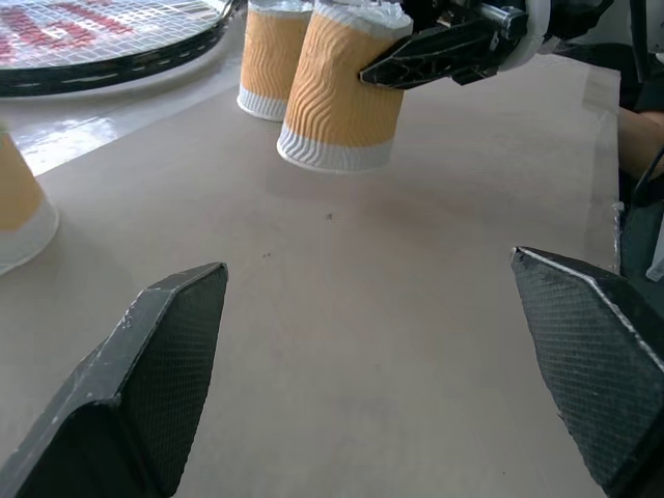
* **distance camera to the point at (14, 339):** 17.1 cm
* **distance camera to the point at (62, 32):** 39.8 cm
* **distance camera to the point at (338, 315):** 20.5 cm
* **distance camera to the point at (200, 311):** 8.4 cm
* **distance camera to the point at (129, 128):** 31.1 cm
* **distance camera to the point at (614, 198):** 32.6 cm
